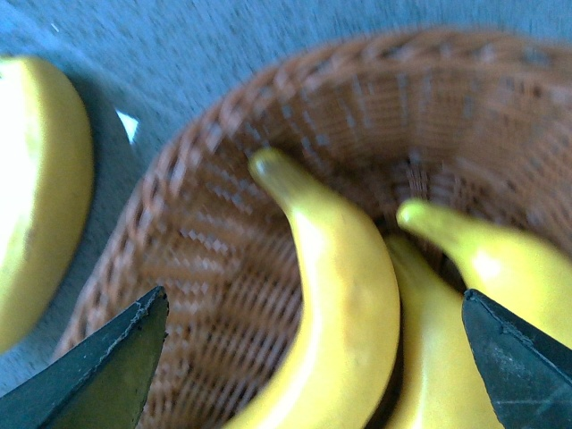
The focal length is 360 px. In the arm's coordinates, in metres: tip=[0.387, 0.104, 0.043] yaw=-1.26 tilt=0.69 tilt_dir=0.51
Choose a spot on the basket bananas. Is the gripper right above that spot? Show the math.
Basket bananas: pixel (344, 313)
Spot straight below the gripper: (321, 292)
Gap right in the picture ≈ 0.008 m
Gap up in the picture ≈ -0.008 m
Picture right, in the arm's axes = (cos(yaw), sin(yaw)) = (cos(-1.26), sin(-1.26)) = (0.306, -0.952)
Picture up, in the arm's axes = (-sin(yaw), cos(yaw)) = (0.952, 0.306)
Move = gap right × picture right + gap up × picture up = 0.008 × (0.306, -0.952) + (-0.008) × (0.952, 0.306) = (-0.005, -0.010) m
Goal = tip + move = (0.387, 0.104) + (-0.005, -0.010) = (0.382, 0.094) m
Distance to move = √((-0.005)² + (-0.010)²) = 0.011 m
Lined up (within 0.02 m)? 0.011 < 0.02, so yes
